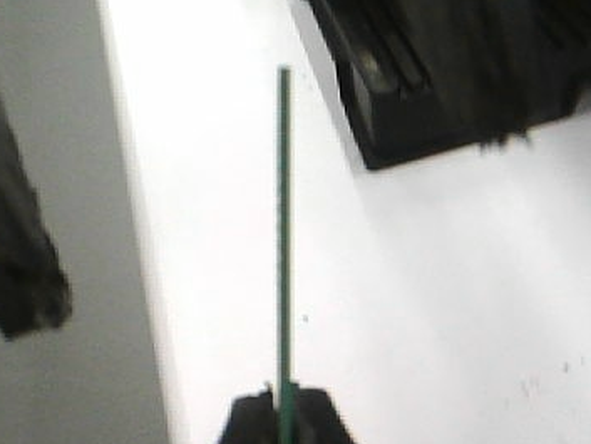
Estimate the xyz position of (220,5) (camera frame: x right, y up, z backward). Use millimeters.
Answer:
(-42, 120, -459)

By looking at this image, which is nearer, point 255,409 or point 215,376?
point 255,409

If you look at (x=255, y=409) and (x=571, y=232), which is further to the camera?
(x=571, y=232)

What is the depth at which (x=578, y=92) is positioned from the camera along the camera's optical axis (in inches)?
14.31

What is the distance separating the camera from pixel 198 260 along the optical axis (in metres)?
0.348

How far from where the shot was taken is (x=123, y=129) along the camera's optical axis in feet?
1.337

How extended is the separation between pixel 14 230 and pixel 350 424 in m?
0.188

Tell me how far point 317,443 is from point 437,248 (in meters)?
0.246

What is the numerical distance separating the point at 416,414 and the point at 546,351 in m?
0.053

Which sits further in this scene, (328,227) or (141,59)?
(141,59)

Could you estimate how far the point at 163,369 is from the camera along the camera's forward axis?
31.7 centimetres

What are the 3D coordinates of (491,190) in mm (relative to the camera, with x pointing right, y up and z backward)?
(82, 13, -351)

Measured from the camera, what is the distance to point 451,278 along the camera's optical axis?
0.325 metres

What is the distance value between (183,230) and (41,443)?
34.59 inches

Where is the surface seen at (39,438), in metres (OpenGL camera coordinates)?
(-0.355, -0.299, -1.134)

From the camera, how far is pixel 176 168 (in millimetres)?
384

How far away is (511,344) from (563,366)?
19 mm

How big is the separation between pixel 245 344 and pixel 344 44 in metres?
0.150

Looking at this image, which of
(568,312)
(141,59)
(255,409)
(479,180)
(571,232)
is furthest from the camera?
(141,59)

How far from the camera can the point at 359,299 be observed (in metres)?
0.325

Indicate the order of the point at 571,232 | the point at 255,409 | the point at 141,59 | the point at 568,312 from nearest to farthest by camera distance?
the point at 255,409 → the point at 568,312 → the point at 571,232 → the point at 141,59

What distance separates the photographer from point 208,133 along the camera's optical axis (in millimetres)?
395

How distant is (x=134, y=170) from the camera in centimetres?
38.6
